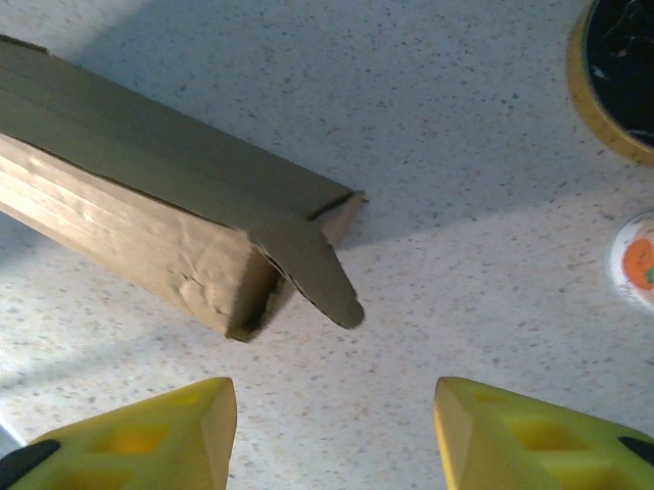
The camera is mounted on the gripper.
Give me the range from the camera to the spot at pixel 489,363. 28.1 centimeters
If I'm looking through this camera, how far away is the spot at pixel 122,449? 7.3 centimeters
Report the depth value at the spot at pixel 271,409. 29.5 centimeters
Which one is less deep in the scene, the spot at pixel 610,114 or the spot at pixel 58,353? the spot at pixel 610,114
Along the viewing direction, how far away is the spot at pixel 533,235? 28.3 centimeters
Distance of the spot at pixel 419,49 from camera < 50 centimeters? yes
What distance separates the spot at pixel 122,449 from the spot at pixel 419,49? 31.5 centimeters
